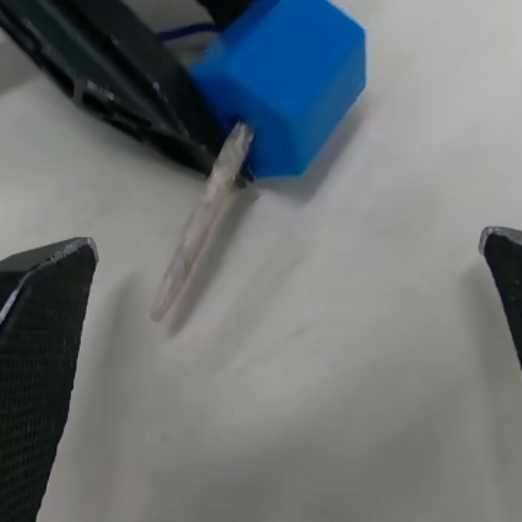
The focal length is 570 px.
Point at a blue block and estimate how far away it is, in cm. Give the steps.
Position in the image: (282, 70)
Endpoints: (246, 122), (338, 10)
Size in the image = √((338 − 246)² + (122 − 10)²) = 145 px
Physical size ≈ 3.2 cm
Distance from the camera = focal length × physical size ÷ size in the image = 570 × 3.2 ÷ 145 = 12.6 cm
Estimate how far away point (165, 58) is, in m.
0.121
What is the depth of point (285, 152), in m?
0.118
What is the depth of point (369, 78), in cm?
14.5
